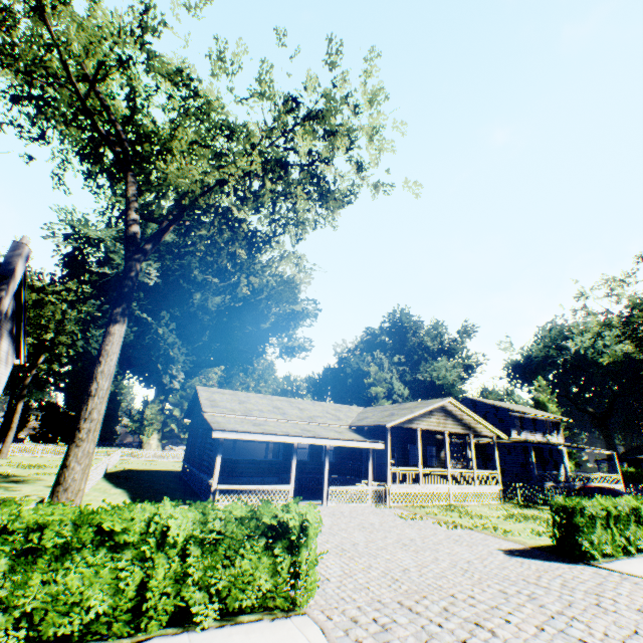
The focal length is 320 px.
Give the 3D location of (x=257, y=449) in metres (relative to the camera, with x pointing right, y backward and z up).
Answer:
(-6.07, -30.58, -12.18)

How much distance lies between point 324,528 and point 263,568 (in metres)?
7.56

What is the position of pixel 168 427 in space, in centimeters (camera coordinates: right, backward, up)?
(-3390, -7112, -2345)

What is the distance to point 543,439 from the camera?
128ft

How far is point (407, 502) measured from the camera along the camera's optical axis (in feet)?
65.7

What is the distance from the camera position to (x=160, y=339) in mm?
39406

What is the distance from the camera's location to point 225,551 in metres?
5.95

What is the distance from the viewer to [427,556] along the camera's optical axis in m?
10.1

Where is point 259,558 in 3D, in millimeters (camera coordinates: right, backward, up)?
(-1185, -6168, -4539)

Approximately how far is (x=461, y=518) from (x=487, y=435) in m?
9.64

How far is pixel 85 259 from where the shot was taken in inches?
1503

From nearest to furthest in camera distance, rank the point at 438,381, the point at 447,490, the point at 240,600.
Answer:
the point at 240,600 < the point at 447,490 < the point at 438,381

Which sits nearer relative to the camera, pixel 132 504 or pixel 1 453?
pixel 132 504

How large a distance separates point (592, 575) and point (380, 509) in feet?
31.8

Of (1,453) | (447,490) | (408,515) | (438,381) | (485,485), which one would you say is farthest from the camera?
(438,381)

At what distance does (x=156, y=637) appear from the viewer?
499 centimetres

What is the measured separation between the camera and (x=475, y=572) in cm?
899

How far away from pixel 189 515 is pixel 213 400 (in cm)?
1702

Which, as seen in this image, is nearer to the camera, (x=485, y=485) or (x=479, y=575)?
(x=479, y=575)

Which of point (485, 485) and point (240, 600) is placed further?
point (485, 485)

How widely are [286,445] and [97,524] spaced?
57.6 ft

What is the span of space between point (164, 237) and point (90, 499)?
42.5 ft

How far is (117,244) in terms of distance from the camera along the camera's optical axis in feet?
124
